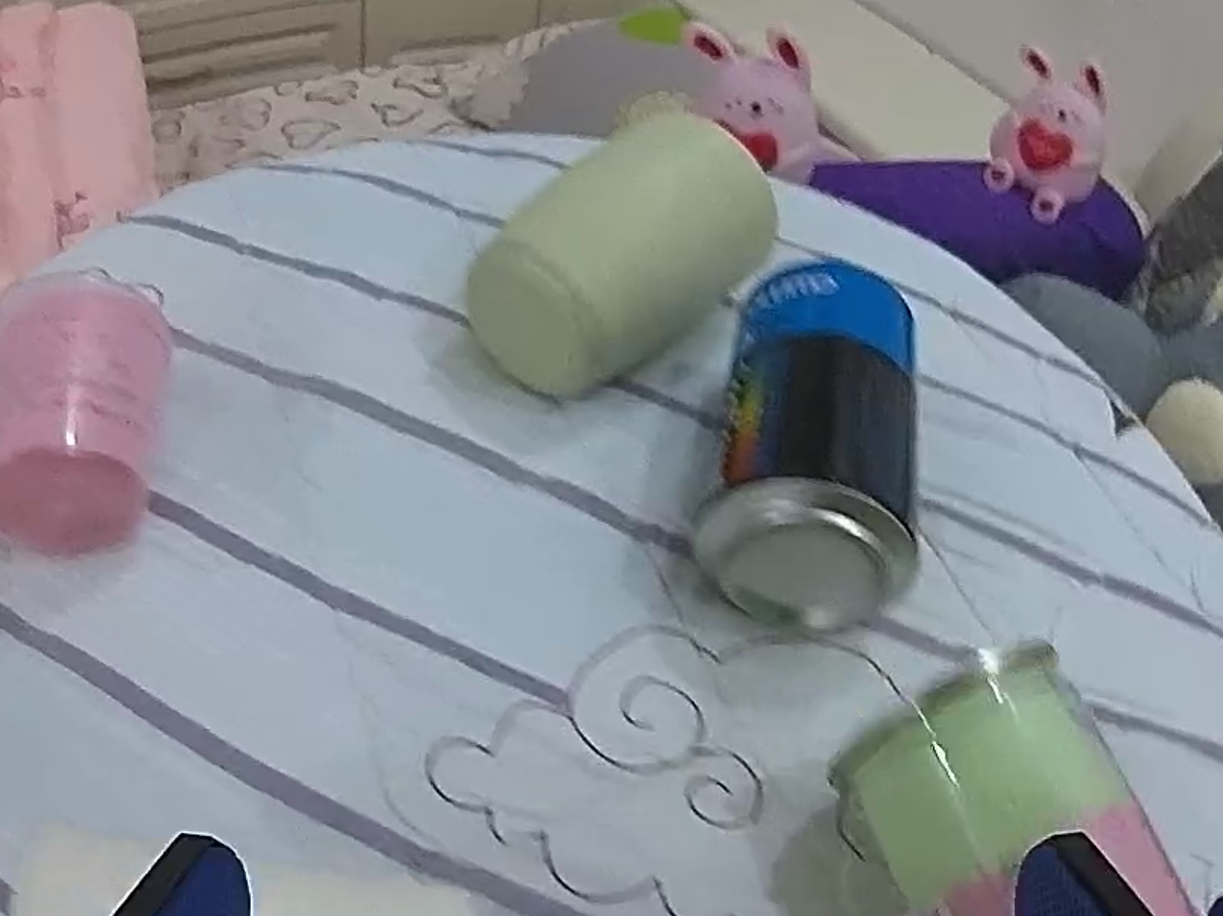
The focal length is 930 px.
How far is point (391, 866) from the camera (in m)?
0.22
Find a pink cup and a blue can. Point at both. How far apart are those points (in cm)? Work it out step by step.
Pink cup: at (71, 382), depth ≈ 23.4 cm
Blue can: at (810, 518), depth ≈ 24.2 cm
Gap in the image plane ≈ 21.4 cm
Depth gap = 24.2 - 23.4 = 0.8 cm
Straight-line distance = sqrt(gap in the image plane^2 + depth gap^2) = sqrt(21.4^2 + 0.8^2) = 21.4 cm
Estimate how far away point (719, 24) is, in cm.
124.7
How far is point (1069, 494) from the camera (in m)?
0.34
